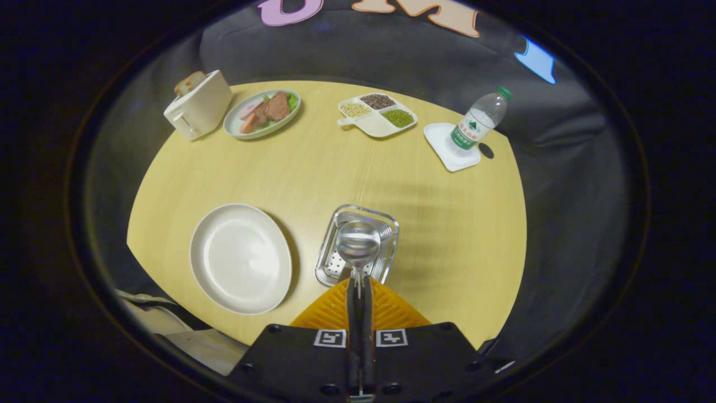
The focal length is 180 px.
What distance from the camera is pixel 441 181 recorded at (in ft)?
1.142

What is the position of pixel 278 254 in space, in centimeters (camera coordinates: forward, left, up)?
(26.0, 13.2, -8.3)

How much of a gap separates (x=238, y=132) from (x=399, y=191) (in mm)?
410

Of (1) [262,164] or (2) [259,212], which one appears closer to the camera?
(2) [259,212]

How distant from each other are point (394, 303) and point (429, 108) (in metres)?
0.548

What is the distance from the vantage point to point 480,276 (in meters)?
0.291

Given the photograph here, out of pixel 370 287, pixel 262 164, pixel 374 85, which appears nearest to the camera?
pixel 370 287

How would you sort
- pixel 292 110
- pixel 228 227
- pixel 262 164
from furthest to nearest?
pixel 292 110, pixel 262 164, pixel 228 227

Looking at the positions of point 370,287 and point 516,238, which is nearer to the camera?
point 370,287

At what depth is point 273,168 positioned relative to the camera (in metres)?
0.322

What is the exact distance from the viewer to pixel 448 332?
57mm

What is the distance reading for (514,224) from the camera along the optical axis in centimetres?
33.6

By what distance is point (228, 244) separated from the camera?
25.6cm

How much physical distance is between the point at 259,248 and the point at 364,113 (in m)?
0.388

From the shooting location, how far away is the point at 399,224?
12.20 inches

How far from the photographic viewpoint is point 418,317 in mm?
81

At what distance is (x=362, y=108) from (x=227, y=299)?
1.780 ft

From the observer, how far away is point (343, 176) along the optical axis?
33.0 cm

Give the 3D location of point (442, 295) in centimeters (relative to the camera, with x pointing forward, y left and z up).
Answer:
(27.3, -14.6, -18.0)

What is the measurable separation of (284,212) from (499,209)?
0.461m

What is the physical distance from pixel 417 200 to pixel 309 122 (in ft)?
1.017

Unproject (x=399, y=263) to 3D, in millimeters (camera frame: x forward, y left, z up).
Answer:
(287, -62, -105)

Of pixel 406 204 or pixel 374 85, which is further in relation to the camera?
pixel 374 85
